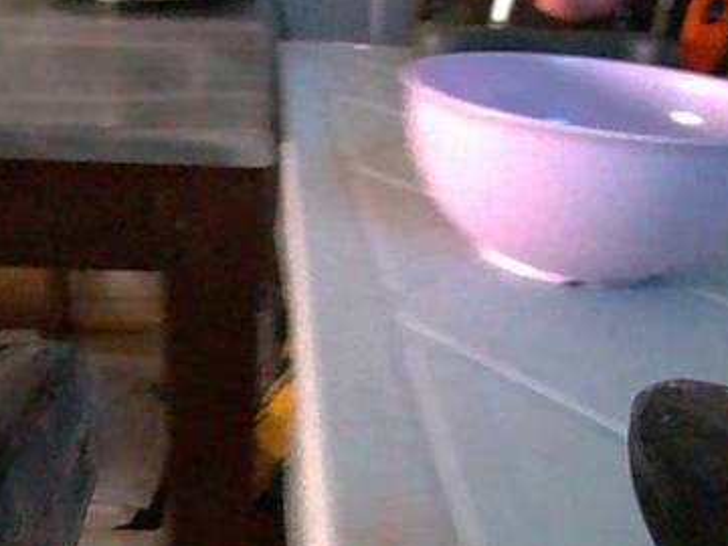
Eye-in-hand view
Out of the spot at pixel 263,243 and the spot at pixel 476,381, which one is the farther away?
The spot at pixel 263,243.
